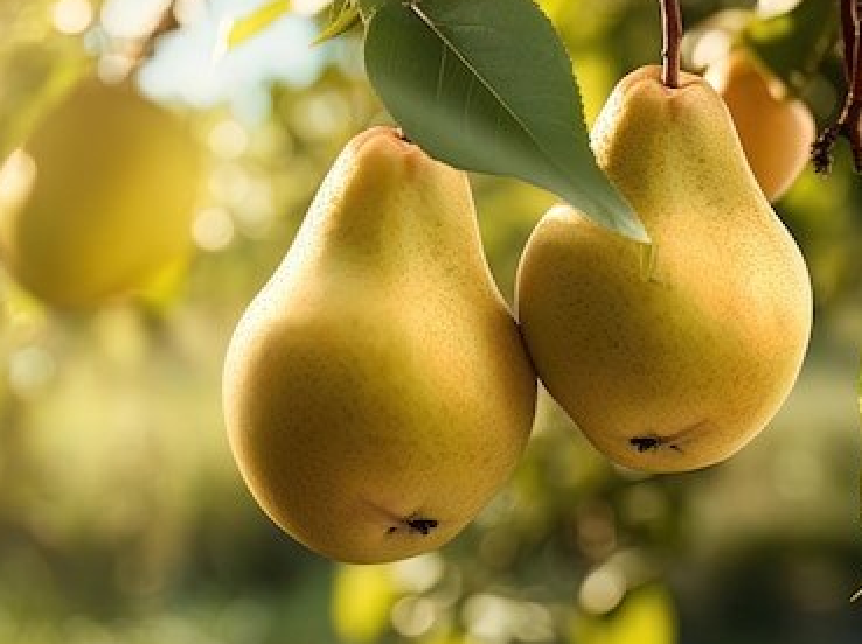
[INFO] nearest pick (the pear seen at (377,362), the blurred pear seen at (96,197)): The pear
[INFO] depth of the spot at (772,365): 0.619m
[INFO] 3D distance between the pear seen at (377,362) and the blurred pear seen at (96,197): 0.269m
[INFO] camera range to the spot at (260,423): 0.612m
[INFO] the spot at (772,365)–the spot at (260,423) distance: 0.122m
